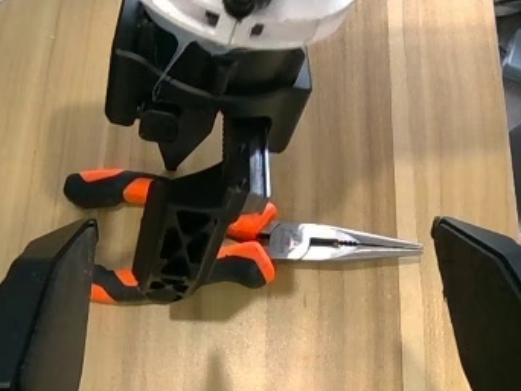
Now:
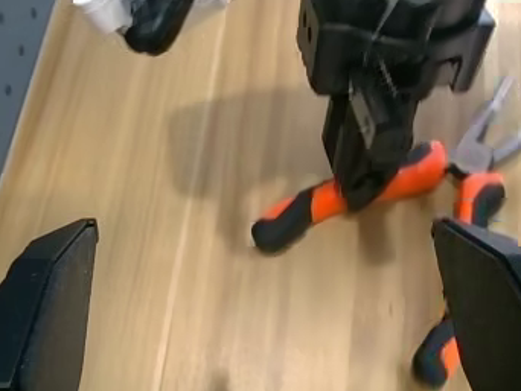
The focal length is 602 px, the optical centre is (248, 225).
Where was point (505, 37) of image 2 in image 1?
[408, 13]
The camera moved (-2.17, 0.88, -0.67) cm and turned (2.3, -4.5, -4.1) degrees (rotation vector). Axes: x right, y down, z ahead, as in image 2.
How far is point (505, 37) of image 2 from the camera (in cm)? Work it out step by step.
Match in image 1: (408, 13)
Lens distortion: small
With the camera's turn undone = (408, 13) rotated by (-2.3, 4.5, 4.1) degrees = (472, 49)
Shift in x = 472 - 505 = -33 px
Pixels from centre = 472 - 248 = 224 px
Depth = (focal length * move right - pixels from centre * move ahead) / shift = (602 * (-2.17) - 224 * (-0.67)) / (-33) = (-1306.34 - (-150.08)) / (-33) = -1156.26 / (-33) = 35.0 cm
